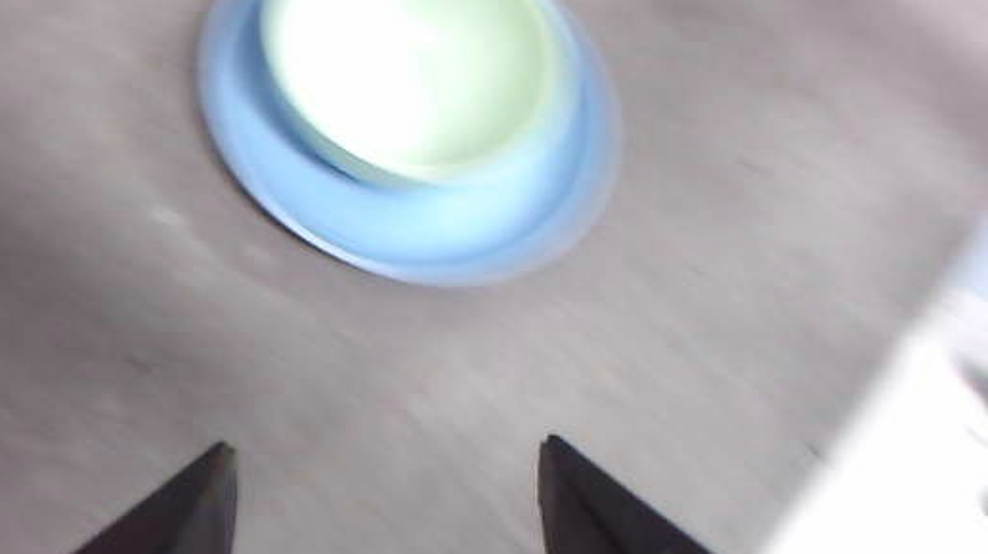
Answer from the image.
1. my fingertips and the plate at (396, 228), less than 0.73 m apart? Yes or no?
Yes.
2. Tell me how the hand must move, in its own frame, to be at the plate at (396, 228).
0.002 m to the right, 0.062 m down, 0.290 m forward.
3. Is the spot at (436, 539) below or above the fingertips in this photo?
Below.
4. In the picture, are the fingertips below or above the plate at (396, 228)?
Below.
